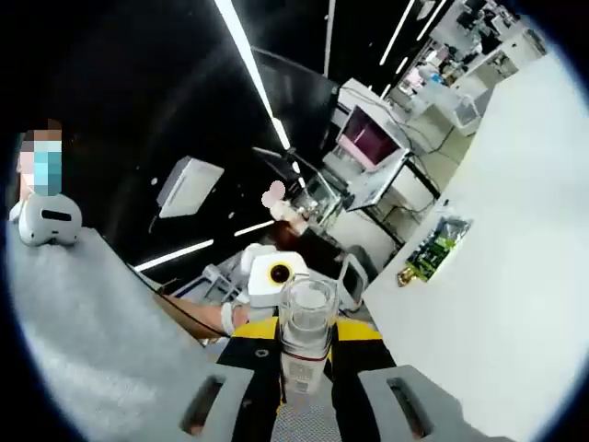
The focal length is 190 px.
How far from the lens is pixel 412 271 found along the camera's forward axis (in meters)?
0.35

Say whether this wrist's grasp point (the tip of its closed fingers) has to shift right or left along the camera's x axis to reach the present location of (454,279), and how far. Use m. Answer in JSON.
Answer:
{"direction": "right", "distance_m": 0.223}

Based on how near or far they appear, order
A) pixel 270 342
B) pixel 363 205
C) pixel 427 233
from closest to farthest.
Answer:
pixel 270 342, pixel 427 233, pixel 363 205

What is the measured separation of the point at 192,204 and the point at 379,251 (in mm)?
2859

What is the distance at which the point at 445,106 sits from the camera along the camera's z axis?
1262 mm

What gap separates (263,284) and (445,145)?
11.638 feet

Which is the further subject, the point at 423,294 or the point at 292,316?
the point at 423,294

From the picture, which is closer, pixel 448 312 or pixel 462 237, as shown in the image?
pixel 448 312

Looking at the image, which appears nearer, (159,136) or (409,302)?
(409,302)

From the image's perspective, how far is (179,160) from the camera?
2092mm

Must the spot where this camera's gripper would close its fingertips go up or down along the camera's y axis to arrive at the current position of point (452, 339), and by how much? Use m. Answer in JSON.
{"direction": "down", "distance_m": 0.083}

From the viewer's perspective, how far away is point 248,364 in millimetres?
59

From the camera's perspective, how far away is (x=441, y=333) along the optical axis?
0.19 meters

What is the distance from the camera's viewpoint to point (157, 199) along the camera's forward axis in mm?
2202

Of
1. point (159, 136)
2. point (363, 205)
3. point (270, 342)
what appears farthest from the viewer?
point (159, 136)

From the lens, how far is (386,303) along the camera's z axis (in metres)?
0.36

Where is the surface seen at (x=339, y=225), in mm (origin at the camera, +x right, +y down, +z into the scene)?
(299, -47, 1755)

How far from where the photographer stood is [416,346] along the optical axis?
0.21 meters

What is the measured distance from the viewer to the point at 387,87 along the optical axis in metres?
3.93

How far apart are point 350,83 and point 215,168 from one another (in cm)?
365.5

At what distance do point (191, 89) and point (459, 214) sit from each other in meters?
2.41

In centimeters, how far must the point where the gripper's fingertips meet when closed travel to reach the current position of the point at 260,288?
9.5

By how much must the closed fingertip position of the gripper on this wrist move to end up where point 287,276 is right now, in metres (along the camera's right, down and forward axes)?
(-0.031, -0.005, 0.078)

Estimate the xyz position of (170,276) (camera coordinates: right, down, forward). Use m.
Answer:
(-3.088, 1.055, 3.560)

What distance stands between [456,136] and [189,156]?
4021mm

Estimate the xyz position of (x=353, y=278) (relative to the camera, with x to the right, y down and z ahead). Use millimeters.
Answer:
(327, 331, 1283)

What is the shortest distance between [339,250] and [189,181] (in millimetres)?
2225
